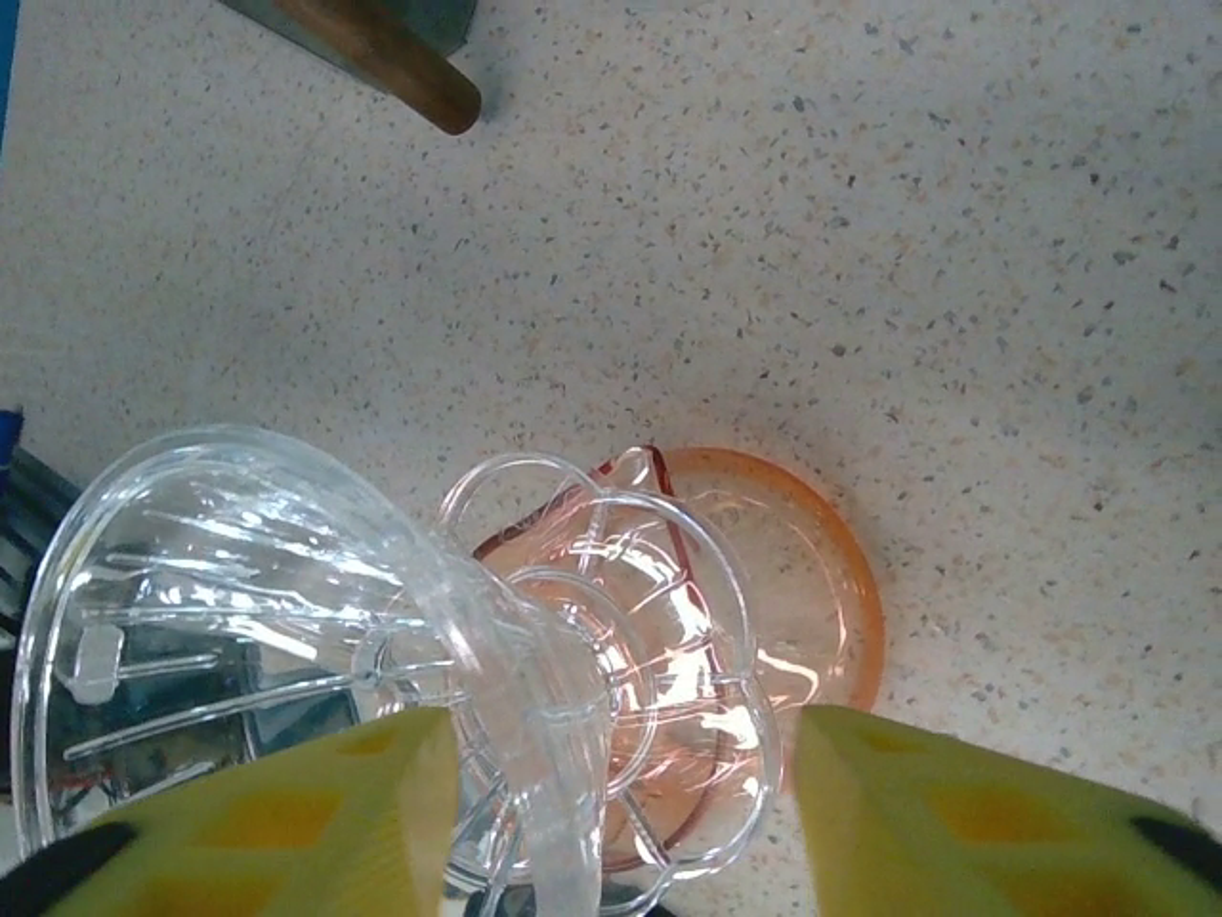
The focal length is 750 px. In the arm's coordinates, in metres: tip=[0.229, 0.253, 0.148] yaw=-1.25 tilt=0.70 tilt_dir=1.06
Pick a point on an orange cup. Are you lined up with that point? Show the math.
Orange cup: at (821, 612)
Where the gripper would land, going straight down: (863, 599)
Offset right in the image ≈ -0.012 m
Offset up in the image ≈ -0.004 m
Image right, in the arm's axes = (cos(yaw), sin(yaw)) = (cos(-1.25), sin(-1.25)) = (0.315, -0.949)
Image up, in the arm's axes = (-sin(yaw), cos(yaw)) = (0.949, 0.315)
Move = offset right * image right + offset up * image up = -0.012 * (0.315, -0.949) + (-0.004) * (0.949, 0.315) = (-0.008, 0.010) m
Target = tip + move = (0.229, 0.253) + (-0.008, 0.010) = (0.221, 0.263) m
Length of the move = sqrt((-0.008)^2 + 0.010^2) = 0.013 m
Lined up (within 0.02 m)? 0.013 < 0.02, so yes
